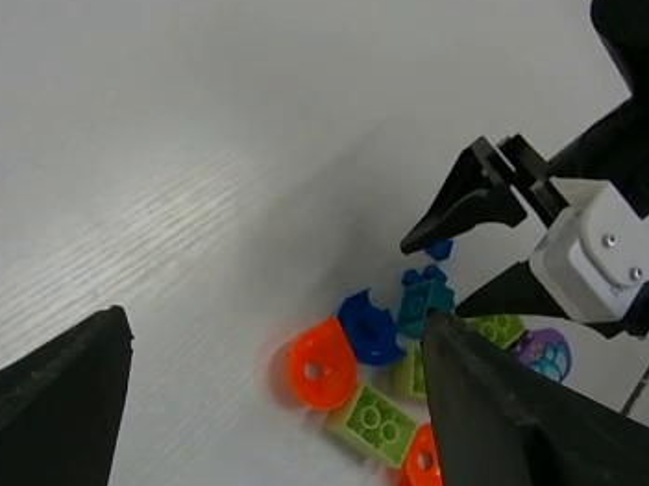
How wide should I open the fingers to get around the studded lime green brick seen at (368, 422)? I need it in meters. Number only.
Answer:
0.036
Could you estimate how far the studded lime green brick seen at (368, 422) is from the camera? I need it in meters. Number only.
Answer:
0.441
